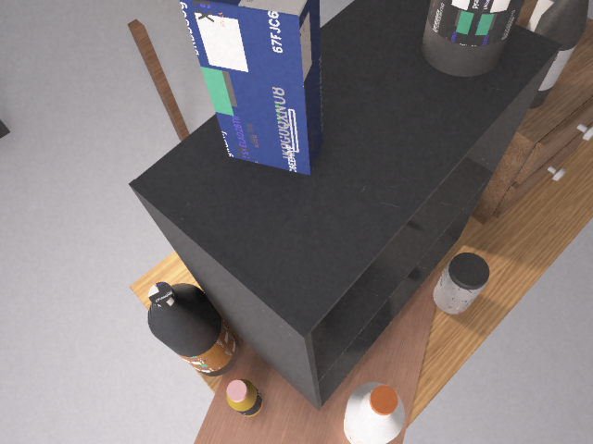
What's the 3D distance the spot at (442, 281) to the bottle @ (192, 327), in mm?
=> 431 mm.
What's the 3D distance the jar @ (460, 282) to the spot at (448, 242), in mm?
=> 188 mm.
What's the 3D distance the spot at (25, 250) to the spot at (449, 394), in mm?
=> 1827 mm.
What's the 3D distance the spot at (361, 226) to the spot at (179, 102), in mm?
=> 2152 mm.
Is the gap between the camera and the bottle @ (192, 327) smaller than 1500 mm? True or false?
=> True.
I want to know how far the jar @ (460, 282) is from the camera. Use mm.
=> 732 mm.
